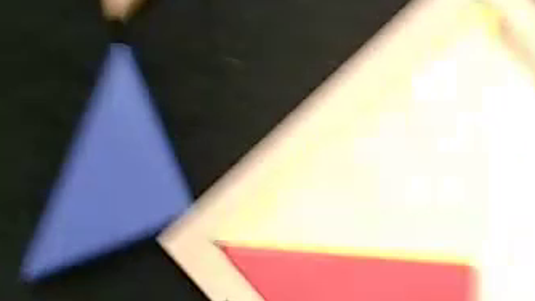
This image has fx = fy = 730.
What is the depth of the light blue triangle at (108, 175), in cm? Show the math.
True size ~ 3.4 cm
Opposite edges: (66, 158), (186, 207)
Size in the image = sqrt((186 - 66)**2 + (207 - 158)**2) = 130 px
Distance = focal length * true size / size in the image = 730 * 3.4 / 130 = 19.1 cm
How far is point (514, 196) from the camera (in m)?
0.203
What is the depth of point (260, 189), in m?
0.195
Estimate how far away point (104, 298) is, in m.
0.196
